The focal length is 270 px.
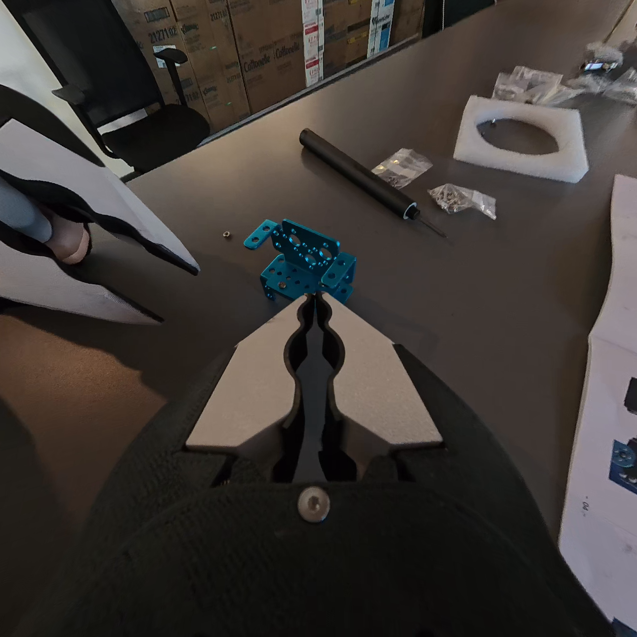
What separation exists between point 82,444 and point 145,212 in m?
0.133

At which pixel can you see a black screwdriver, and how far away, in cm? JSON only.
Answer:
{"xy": [358, 172], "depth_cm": 24.7}

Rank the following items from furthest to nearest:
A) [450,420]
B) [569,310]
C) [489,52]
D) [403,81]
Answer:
[489,52] → [403,81] → [569,310] → [450,420]

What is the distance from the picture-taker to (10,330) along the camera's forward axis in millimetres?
187

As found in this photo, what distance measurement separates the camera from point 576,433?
5.86 inches

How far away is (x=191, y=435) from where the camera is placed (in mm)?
67

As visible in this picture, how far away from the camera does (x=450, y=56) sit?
40.6 centimetres

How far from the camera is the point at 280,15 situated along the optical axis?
212.7 centimetres

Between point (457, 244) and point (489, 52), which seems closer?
point (457, 244)

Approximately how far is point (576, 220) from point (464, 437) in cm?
27.5

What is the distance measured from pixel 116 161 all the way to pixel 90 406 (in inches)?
95.46

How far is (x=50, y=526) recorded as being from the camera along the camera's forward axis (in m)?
0.132

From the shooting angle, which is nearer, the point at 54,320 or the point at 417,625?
the point at 417,625

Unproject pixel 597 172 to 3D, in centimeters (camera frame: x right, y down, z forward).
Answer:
(27.5, -14.4, 26.4)

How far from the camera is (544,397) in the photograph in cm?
15.9

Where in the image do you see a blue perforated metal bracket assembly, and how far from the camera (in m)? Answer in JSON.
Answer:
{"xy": [303, 262], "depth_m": 0.169}

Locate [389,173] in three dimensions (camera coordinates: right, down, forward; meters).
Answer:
(0.071, -0.143, 0.264)

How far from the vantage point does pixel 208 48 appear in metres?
1.929

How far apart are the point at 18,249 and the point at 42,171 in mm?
39

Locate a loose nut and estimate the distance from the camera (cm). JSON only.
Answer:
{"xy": [226, 234], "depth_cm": 23.0}
